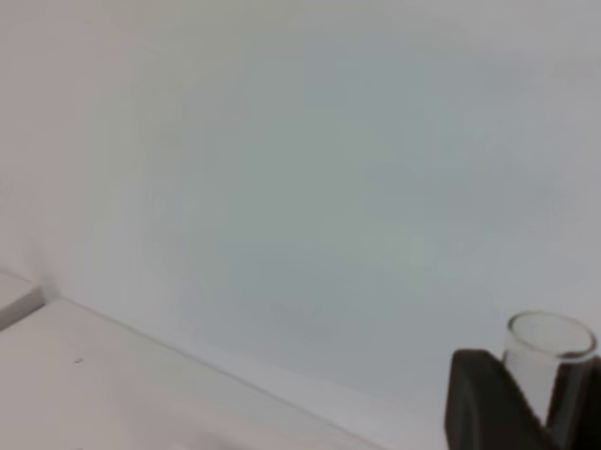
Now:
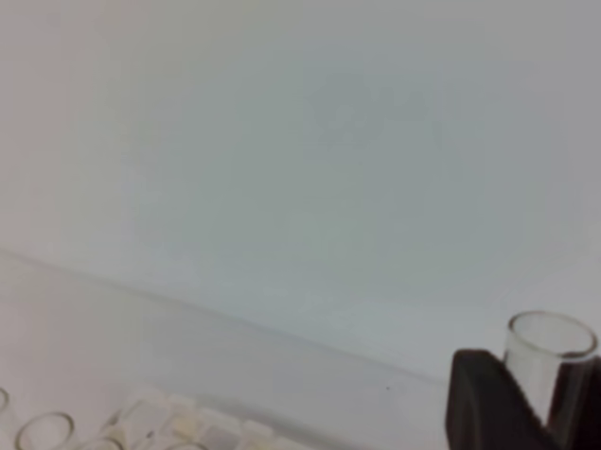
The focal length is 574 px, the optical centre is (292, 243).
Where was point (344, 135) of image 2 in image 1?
[315, 289]
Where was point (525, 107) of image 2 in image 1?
[414, 291]
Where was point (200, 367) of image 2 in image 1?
[233, 421]
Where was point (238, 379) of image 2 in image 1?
[256, 433]
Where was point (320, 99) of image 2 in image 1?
[299, 268]
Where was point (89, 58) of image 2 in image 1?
[168, 226]
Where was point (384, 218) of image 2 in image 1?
[345, 340]
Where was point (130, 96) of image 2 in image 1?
[192, 250]
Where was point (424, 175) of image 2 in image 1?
[364, 319]
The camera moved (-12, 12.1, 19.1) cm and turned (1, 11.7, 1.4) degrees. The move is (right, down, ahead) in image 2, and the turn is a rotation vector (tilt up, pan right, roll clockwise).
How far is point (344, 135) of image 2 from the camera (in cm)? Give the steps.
Match in image 1: (315, 289)
Lens distortion: small
Without the rotation = (315, 289) rotated by (-1, -11.7, -1.4) degrees = (198, 301)
Shift in y = 301 − 135 = 166 px
Pixels from centre = 301 − 243 = 58 px
Depth = (focal length × move down − pixels from centre × move ahead) / shift = (574 × 12.1 − 58 × 19.1) / 166 = (6945.4 − 1107.8) / 166 = 5837.6 / 166 = 35.2 cm
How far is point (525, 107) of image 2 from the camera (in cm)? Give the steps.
Match in image 1: (414, 291)
Lens distortion: small
Without the rotation = (414, 291) rotated by (-1, -11.7, -1.4) degrees = (296, 298)
Shift in x = 296 − 525 = -229 px
Pixels from centre = 296 − 292 = 4 px
Depth = (focal length × move right − pixels from centre × move ahead) / shift = (574 × (-12) − 4 × 19.1) / (-229) = (-6888 − 76.4) / (-229) = -6964.4 / (-229) = 30.4 cm
